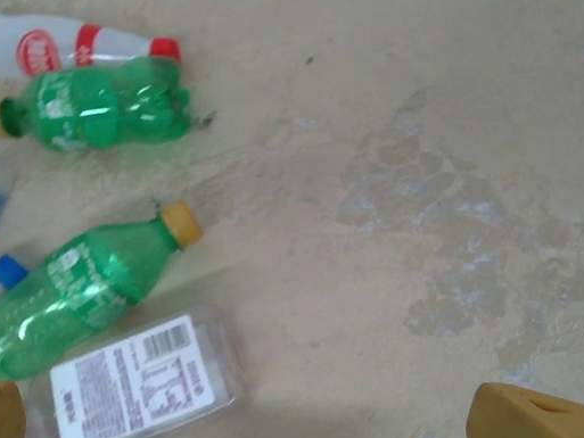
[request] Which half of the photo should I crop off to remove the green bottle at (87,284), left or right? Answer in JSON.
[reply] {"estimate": "left"}
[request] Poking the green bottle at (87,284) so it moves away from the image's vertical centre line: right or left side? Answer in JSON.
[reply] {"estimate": "right"}
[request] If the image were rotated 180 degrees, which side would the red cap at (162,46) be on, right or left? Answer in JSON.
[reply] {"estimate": "right"}
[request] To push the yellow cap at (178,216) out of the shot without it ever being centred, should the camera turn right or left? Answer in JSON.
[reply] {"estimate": "right"}
